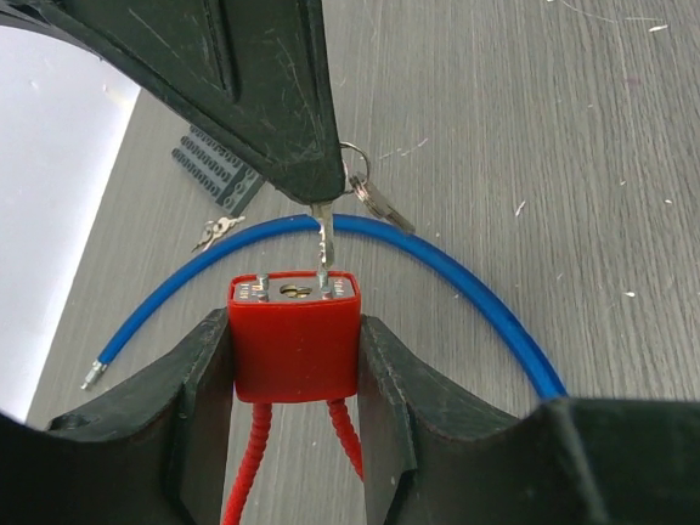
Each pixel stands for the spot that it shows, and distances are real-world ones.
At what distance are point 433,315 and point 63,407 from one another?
0.401 meters

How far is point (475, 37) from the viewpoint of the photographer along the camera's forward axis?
385 millimetres

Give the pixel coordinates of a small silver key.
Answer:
(323, 241)

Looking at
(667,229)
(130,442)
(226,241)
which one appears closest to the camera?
(130,442)

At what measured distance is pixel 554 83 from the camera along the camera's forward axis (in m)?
0.329

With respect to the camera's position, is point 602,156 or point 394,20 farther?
point 394,20

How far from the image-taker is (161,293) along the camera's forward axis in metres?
0.470

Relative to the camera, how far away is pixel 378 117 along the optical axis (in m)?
0.410

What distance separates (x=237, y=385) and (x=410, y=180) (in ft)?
0.840

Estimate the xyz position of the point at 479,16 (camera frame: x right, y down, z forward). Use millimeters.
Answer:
(94, -180, 392)

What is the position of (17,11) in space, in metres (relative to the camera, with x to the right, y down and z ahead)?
(-0.071, -0.054, 0.105)

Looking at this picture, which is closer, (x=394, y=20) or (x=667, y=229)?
(x=667, y=229)

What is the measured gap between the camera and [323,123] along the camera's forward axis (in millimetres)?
130

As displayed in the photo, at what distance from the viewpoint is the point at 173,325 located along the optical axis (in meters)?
0.451

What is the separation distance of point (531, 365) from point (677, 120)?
0.144 m

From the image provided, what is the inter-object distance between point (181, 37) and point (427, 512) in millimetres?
108

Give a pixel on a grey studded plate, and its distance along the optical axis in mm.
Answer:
[213, 168], 480 mm

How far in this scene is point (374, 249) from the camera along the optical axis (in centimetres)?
35.5

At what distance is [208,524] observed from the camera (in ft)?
0.337

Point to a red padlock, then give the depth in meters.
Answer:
(294,344), 0.131 meters
